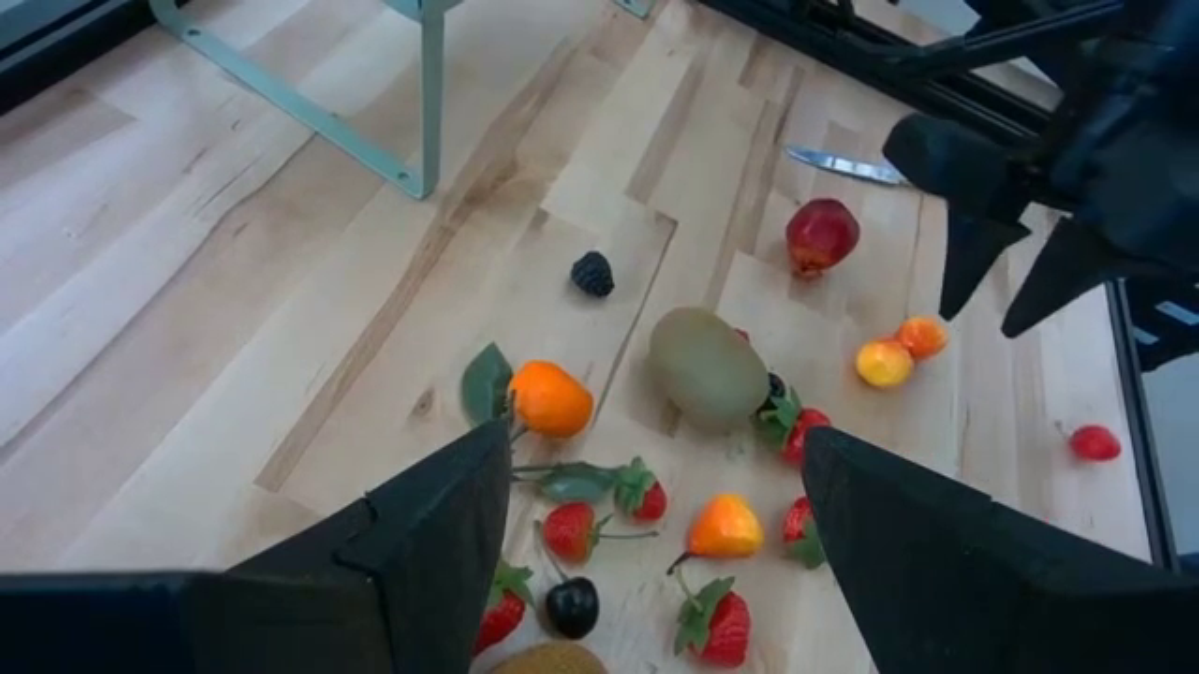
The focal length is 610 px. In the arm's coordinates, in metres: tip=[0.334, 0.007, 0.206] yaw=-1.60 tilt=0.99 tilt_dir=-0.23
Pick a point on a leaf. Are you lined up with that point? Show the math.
Leaf: pixel (489, 371)
Going straight down, the gripper lands at: (505, 627)
Offset right in the image ≈ -0.019 m
Offset up in the image ≈ 0.126 m
Image right, in the arm's axes = (cos(yaw), sin(yaw)) = (cos(-1.60), sin(-1.60)) = (-0.029, -1.000)
Image up, in the arm's axes = (-sin(yaw), cos(yaw)) = (1.000, -0.029)
Move = offset right × image right + offset up × image up = -0.019 × (-0.029, -1.000) + 0.126 × (1.000, -0.029) = (0.127, 0.015) m
Target = tip + move = (0.334, 0.007) + (0.127, 0.015) = (0.461, 0.022) m
Length of the move = √(0.127² + 0.015²) = 0.128 m
Lined up (within 0.02 m)? 0.128 ≥ 0.02, so no
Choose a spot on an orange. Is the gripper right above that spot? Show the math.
Orange: pixel (551, 394)
Going straight down, the gripper lands at: (505, 627)
Offset right in the image ≈ 0.009 m
Offset up in the image ≈ 0.098 m
Image right, in the arm's axes = (cos(yaw), sin(yaw)) = (cos(-1.60), sin(-1.60)) = (-0.029, -1.000)
Image up, in the arm's axes = (-sin(yaw), cos(yaw)) = (1.000, -0.029)
Move = offset right × image right + offset up × image up = 0.009 × (-0.029, -1.000) + 0.098 × (1.000, -0.029) = (0.098, -0.012) m
Target = tip + move = (0.334, 0.007) + (0.098, -0.012) = (0.432, -0.005) m
Length of the move = √(0.098² + (-0.012)²) = 0.099 m
Lined up (within 0.02 m)? 0.099 ≥ 0.02, so no
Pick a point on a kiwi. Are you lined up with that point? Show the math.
Kiwi: pixel (705, 364)
Going straight down, the gripper lands at: (505, 627)
Offset right in the image ≈ 0.089 m
Offset up in the image ≈ 0.127 m
Image right, in the arm's axes = (cos(yaw), sin(yaw)) = (cos(-1.60), sin(-1.60)) = (-0.029, -1.000)
Image up, in the arm's axes = (-sin(yaw), cos(yaw)) = (1.000, -0.029)
Move = offset right × image right + offset up × image up = 0.089 × (-0.029, -1.000) + 0.127 × (1.000, -0.029) = (0.124, -0.093) m
Target = tip + move = (0.334, 0.007) + (0.124, -0.093) = (0.458, -0.086) m
Length of the move = √(0.124² + (-0.093)²) = 0.155 m
Lined up (within 0.02 m)? 0.155 ≥ 0.02, so no
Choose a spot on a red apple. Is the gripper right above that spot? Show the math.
Red apple: pixel (821, 227)
Going straight down, the gripper lands at: (505, 627)
Offset right in the image ≈ 0.184 m
Offset up in the image ≈ 0.249 m
Image right, in the arm's axes = (cos(yaw), sin(yaw)) = (cos(-1.60), sin(-1.60)) = (-0.029, -1.000)
Image up, in the arm's axes = (-sin(yaw), cos(yaw)) = (1.000, -0.029)
Move = offset right × image right + offset up × image up = 0.184 × (-0.029, -1.000) + 0.249 × (1.000, -0.029) = (0.244, -0.191) m
Target = tip + move = (0.334, 0.007) + (0.244, -0.191) = (0.578, -0.184) m
Length of the move = √(0.244² + (-0.191)²) = 0.310 m
Lined up (within 0.02 m)? 0.310 ≥ 0.02, so no
